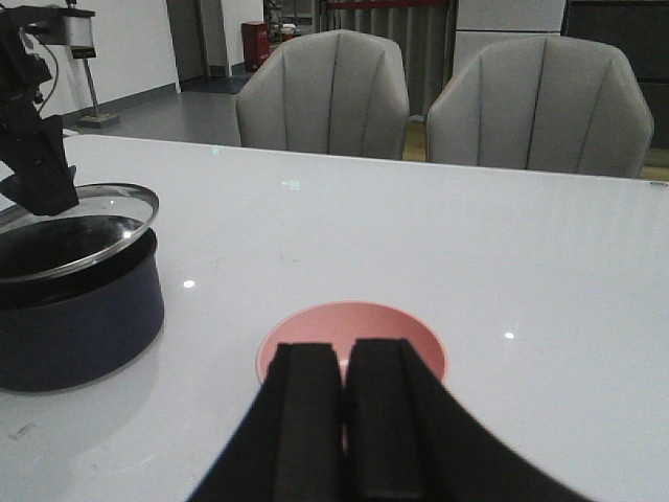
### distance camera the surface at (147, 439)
37.8 cm

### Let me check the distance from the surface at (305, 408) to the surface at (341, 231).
59.6 cm

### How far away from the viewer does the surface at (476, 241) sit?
65.0 cm

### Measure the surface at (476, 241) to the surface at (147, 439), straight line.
44.1 cm

